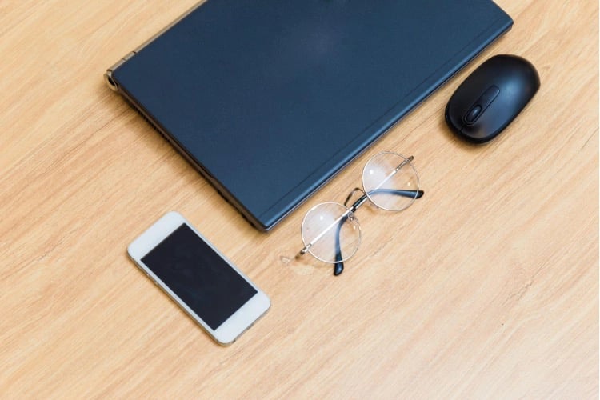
physical length of the thin metal eyeglass frame (cm) ... 13
the white smartphone depth (cm) ... 87
breadth of the black mouse at (491, 98) (cm) ... 5
